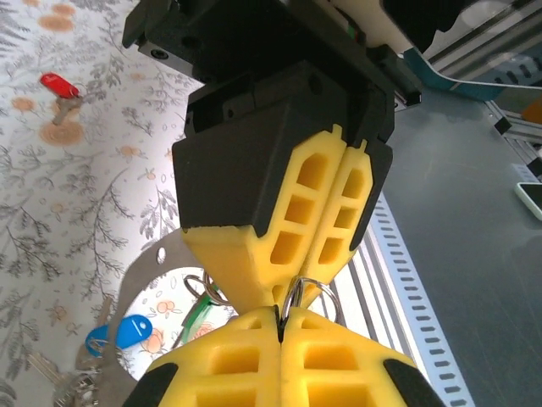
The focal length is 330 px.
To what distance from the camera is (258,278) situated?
0.091 metres

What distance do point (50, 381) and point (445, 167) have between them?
56.8 cm

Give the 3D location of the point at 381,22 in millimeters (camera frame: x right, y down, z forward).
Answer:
(34, -57, 103)

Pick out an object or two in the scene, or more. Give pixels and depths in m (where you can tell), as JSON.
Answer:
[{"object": "green key", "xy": [196, 320]}, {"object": "thin silver split ring", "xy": [305, 292]}, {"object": "red key", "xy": [58, 85], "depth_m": 0.372}, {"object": "grey keyring", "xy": [135, 275]}, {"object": "blue key", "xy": [129, 332], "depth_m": 0.244}]

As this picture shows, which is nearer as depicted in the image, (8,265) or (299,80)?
(299,80)

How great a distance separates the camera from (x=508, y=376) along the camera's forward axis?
0.333m

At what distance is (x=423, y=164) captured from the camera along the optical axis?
1.721 feet

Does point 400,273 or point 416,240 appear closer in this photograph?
point 400,273

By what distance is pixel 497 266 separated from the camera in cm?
43.1

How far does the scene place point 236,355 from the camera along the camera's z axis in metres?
0.073

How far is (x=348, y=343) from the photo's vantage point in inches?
2.78

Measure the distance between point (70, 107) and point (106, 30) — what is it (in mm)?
182

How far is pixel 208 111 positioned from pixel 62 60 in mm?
397

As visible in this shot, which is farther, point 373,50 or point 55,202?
point 55,202

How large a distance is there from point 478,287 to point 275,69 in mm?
412

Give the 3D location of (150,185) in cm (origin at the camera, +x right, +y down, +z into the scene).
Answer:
(-12.6, -1.9, 33.5)

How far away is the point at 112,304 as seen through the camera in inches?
10.05

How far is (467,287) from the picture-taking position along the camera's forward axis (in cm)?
39.1
